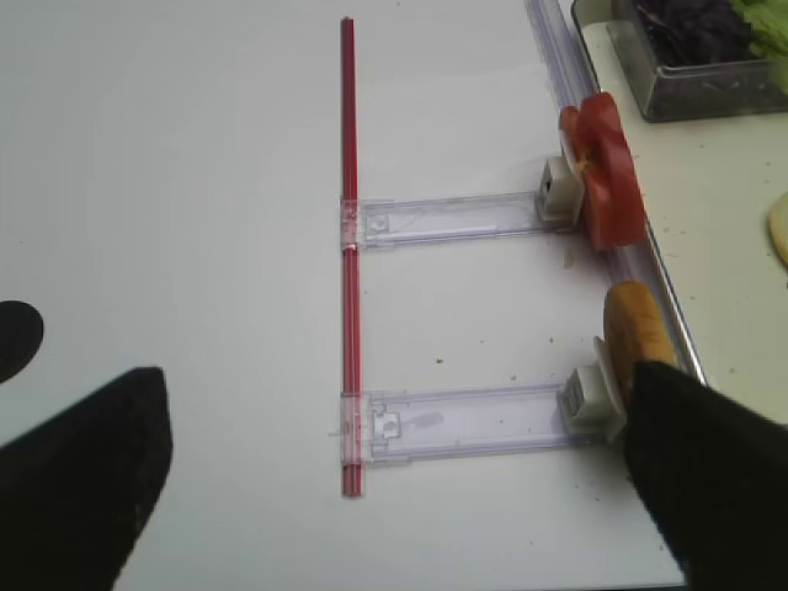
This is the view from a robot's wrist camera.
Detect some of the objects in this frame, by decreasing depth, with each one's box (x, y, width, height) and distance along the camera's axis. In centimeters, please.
1. clear plastic strip: [525, 0, 68, 108]; 47.0 cm
2. purple leafy lettuce: [635, 0, 119, 66]; 45.8 cm
3. clear plastic container: [608, 0, 180, 122]; 42.3 cm
4. clear plastic strip: [342, 192, 232, 57]; 41.0 cm
5. black oval object: [0, 300, 44, 83]; 38.4 cm
6. white plastic clip: [537, 132, 48, 93]; 36.9 cm
7. red tomato slice: [560, 92, 85, 158]; 33.5 cm
8. clear plastic strip: [360, 384, 243, 81]; 33.3 cm
9. red rod: [341, 17, 21, 480]; 32.2 cm
10. white plastic clip: [560, 337, 67, 105]; 29.0 cm
11. beige round food piece: [603, 281, 73, 127]; 26.0 cm

